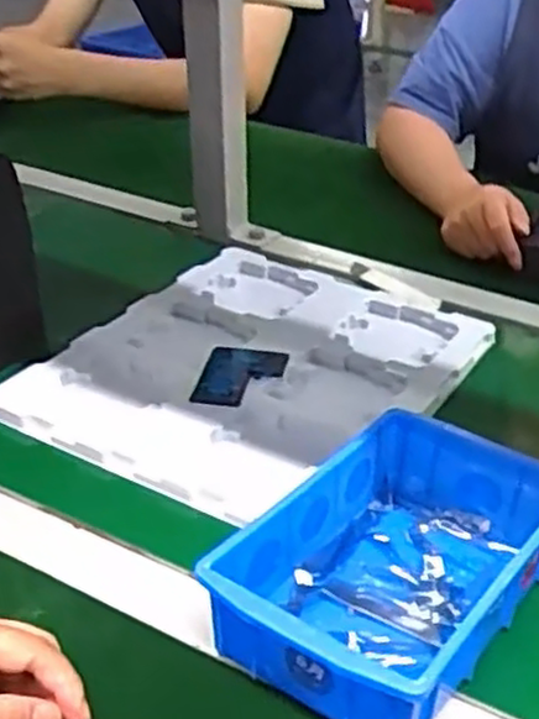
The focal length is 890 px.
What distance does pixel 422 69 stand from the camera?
43.35 inches

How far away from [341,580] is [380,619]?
0.038 meters

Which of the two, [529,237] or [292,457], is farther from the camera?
[529,237]

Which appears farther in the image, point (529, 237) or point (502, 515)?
point (529, 237)

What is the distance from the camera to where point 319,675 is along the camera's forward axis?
1.383 ft

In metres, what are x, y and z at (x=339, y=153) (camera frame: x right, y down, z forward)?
(0.090, -0.260, 1.161)

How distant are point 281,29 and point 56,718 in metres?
1.245

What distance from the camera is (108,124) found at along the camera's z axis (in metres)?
1.284

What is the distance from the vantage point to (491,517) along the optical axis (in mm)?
553

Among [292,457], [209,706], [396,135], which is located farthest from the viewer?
[396,135]

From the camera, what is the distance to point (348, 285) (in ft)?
2.755

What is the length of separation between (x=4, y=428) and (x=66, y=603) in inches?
7.72

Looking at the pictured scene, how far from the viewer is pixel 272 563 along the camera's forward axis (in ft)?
1.622

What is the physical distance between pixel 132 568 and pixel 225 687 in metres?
0.119

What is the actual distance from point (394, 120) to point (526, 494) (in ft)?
2.236

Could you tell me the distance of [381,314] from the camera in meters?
0.803

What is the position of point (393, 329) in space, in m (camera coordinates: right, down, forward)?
(0.111, -0.027, 0.792)

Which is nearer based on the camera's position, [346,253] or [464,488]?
[464,488]

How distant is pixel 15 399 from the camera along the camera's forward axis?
0.689 m

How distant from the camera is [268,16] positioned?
4.678 ft

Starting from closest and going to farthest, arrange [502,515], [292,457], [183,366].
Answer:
[502,515] < [292,457] < [183,366]

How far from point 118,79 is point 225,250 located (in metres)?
0.493

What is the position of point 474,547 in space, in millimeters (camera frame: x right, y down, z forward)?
(127, 116, 535)
